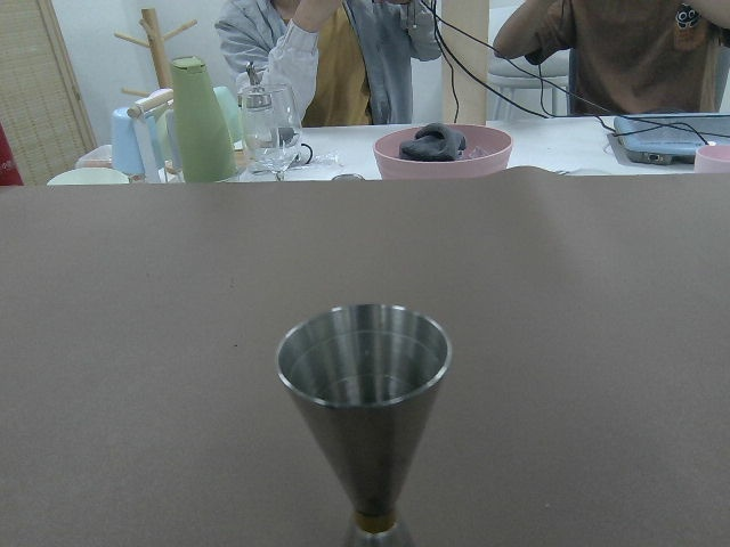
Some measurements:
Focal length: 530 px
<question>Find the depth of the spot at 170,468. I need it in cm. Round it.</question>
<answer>26</answer>
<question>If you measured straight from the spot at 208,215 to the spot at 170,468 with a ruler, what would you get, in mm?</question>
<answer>337</answer>
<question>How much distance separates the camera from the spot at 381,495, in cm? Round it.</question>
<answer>16</answer>
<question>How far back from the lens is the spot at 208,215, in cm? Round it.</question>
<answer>55</answer>
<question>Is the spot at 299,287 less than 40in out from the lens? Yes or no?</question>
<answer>yes</answer>
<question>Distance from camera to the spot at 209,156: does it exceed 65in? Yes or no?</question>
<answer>no</answer>
